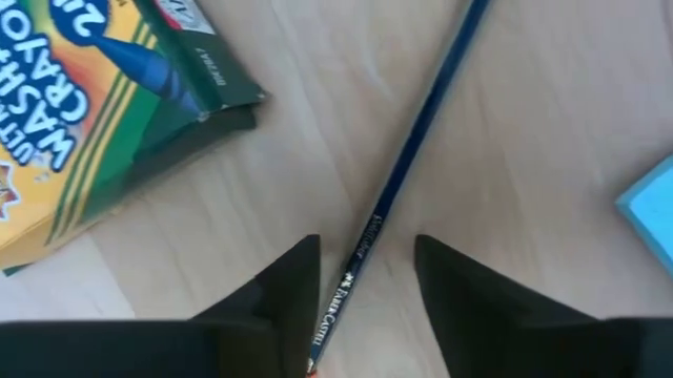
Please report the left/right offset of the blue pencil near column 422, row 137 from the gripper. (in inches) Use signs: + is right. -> +0.5
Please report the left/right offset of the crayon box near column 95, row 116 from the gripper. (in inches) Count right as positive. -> -2.7
